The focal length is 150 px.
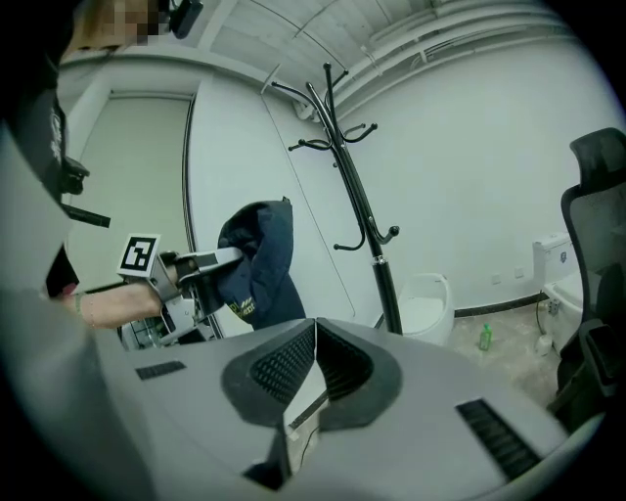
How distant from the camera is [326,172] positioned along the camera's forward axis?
4.765ft

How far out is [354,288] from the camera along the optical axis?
1311mm

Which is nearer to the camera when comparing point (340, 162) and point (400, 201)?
point (340, 162)

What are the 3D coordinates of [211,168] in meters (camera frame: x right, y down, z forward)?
(-0.560, -0.435, 0.659)

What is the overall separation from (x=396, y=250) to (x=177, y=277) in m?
1.694

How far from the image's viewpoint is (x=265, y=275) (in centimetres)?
21.4

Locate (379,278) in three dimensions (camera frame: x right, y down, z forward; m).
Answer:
(0.196, 0.092, 0.421)

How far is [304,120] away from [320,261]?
168.8 centimetres

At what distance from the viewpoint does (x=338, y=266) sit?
1224mm

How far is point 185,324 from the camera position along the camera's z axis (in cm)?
15.5

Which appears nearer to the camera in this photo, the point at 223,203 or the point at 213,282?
the point at 213,282

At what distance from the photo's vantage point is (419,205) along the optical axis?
4.024 ft

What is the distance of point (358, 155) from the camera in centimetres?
153.6

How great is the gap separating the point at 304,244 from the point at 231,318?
25.22 inches

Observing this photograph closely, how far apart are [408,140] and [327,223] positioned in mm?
1198

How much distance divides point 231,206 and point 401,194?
1493 mm

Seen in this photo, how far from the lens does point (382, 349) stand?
0.062 meters

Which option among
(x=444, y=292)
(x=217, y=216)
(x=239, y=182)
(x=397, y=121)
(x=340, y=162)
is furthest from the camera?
(x=397, y=121)

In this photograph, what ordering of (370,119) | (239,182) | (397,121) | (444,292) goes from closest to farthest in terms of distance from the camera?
(239,182) < (444,292) < (397,121) < (370,119)

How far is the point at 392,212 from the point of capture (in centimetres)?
142.6

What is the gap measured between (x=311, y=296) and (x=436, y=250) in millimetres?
1250

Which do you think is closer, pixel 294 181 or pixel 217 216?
pixel 217 216

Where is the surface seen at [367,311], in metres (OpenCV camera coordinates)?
(0.539, 0.646, 1.387)
